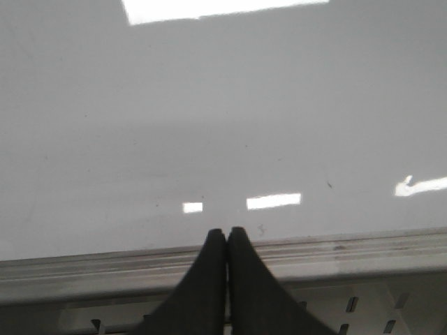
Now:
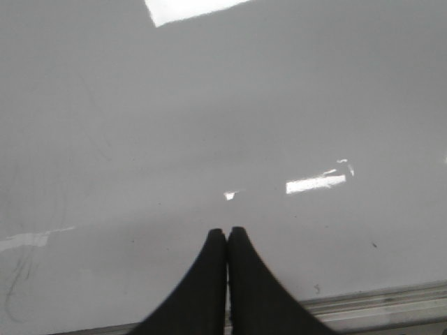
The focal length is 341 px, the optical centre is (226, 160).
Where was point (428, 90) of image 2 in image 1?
[401, 22]
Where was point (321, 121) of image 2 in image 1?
[286, 41]
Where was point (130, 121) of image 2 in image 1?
[61, 12]
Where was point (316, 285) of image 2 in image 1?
[260, 226]
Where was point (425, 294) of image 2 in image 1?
[380, 243]
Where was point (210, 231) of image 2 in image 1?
on the gripper
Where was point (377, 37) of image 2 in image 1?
out of view
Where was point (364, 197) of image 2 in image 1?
[323, 131]
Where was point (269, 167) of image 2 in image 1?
[223, 86]
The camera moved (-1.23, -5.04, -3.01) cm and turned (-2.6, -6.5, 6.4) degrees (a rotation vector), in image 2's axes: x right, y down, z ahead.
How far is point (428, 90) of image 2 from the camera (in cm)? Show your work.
Same point in image 1: (401, 22)
Lens distortion: small
With the camera's turn undone = (401, 22) rotated by (2.6, 6.5, -6.4) degrees = (438, -29)
Shift in y = -29 − 90 = -119 px
Pixels from centre = -29 − 160 = -189 px
Depth = (focal length × move down − pixels from centre × move ahead) / shift = (341 × (-5.04) − (-189) × (-3.01)) / (-119) = (-1718.64 − 568.89) / (-119) = -2287.53 / (-119) = 19.2 cm
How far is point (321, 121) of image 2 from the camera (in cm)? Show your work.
Same point in image 1: (286, 41)
Lens distortion: small
With the camera's turn undone = (286, 41) rotated by (2.6, 6.5, -6.4) degrees = (313, 12)
Shift in y = 12 − 121 = -109 px
Pixels from centre = 12 − 160 = -148 px
Depth = (focal length × move down − pixels from centre × move ahead) / shift = (341 × (-5.04) − (-148) × (-3.01)) / (-109) = (-1718.64 − 445.48) / (-109) = -2164.12 / (-109) = 19.9 cm
